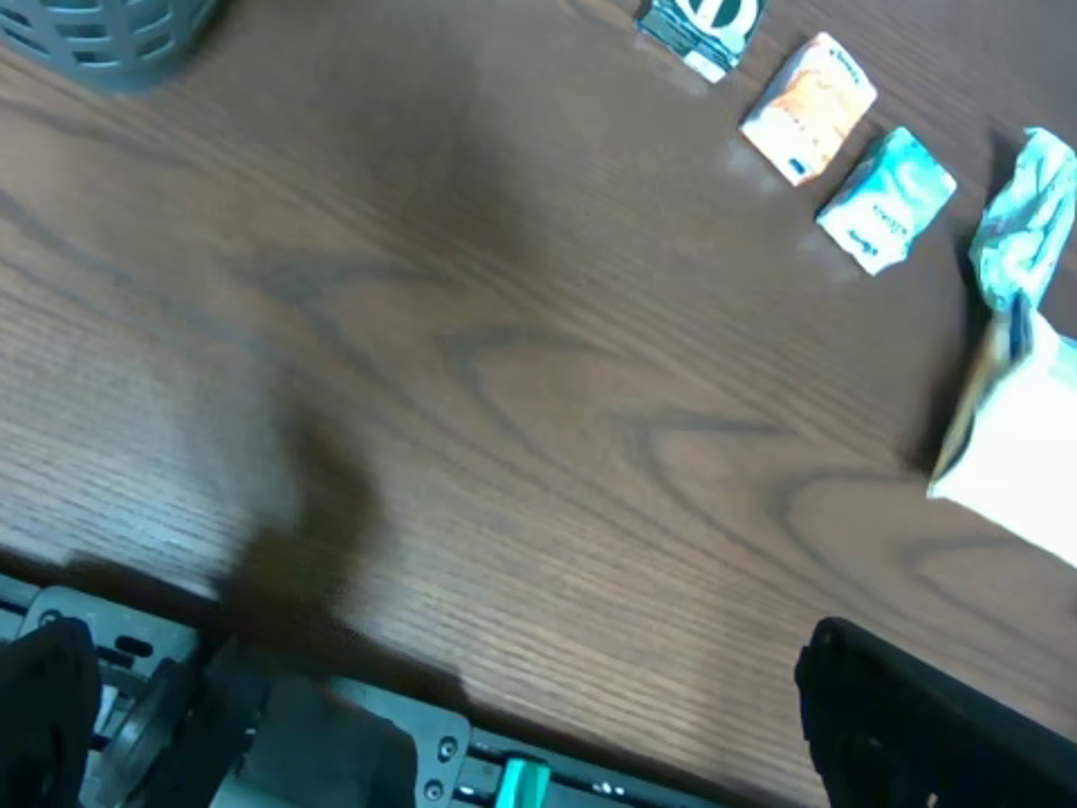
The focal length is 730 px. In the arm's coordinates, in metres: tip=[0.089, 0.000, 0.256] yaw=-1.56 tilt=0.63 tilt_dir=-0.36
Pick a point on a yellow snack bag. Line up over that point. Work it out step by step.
Yellow snack bag: pixel (813, 104)
Going straight down, the gripper lands at: (299, 543)
Gap right in the picture ≈ 0.287 m
Gap up in the picture ≈ 0.252 m
Picture right, in the arm's axes = (cos(yaw), sin(yaw)) = (cos(-1.56), sin(-1.56)) = (0.011, -1.000)
Picture up, in the arm's axes = (-sin(yaw), cos(yaw)) = (1.000, 0.011)
Move = gap right × picture right + gap up × picture up = 0.287 × (0.011, -1.000) + 0.252 × (1.000, 0.011) = (0.255, -0.284) m
Target = tip + move = (0.089, 0.000) + (0.255, -0.284) = (0.344, -0.284) m
Distance to move = √(0.255² + (-0.284)²) = 0.382 m
Lined up already (within 0.02 m)? 0.382 ≥ 0.02, so no
